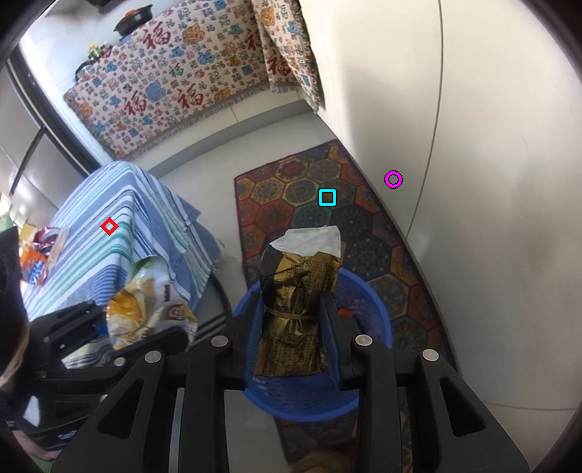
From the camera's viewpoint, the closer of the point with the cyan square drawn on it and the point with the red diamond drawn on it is the point with the red diamond drawn on it.
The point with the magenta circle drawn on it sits 435mm from the camera.
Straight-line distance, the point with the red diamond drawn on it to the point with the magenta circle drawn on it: 524mm.
